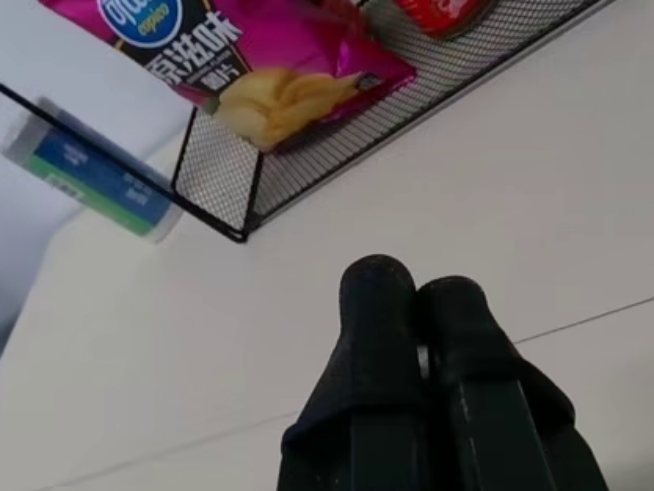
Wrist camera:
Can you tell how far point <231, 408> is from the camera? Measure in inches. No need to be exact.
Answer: 14 in
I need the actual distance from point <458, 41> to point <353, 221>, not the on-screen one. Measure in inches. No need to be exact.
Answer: 5 in
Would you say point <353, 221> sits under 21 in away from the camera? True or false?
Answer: True
